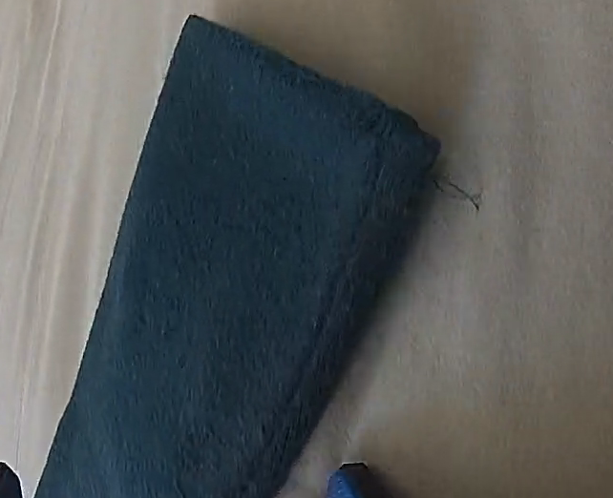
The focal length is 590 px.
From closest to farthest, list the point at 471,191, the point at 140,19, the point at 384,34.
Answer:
the point at 471,191, the point at 384,34, the point at 140,19

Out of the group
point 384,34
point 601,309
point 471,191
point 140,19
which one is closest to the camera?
point 601,309

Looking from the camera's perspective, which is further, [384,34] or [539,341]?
[384,34]

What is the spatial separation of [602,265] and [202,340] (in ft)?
0.301

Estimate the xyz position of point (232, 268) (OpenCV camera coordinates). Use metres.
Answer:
(-0.017, 0.004, 0.136)

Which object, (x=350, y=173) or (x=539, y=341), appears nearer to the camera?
(x=539, y=341)

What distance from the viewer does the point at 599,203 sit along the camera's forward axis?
0.290 feet

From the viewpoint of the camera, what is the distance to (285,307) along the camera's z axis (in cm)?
12.3

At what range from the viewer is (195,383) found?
139mm

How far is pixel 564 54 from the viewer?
3.79 inches

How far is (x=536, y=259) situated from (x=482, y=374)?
0.071ft

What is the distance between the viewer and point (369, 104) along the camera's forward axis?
4.94 inches

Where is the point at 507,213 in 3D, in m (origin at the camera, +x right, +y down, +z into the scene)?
(0.036, -0.007, 0.102)

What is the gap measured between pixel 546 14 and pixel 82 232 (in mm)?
221

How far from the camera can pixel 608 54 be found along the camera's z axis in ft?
0.291

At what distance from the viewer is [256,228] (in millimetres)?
134

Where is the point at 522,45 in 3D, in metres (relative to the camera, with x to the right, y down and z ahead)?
(0.043, -0.039, 0.104)

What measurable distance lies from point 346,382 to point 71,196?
0.699 feet

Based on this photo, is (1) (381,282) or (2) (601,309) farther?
(1) (381,282)

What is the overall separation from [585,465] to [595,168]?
4.6 cm

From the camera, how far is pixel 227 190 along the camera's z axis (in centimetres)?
14.2

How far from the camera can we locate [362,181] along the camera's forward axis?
116mm
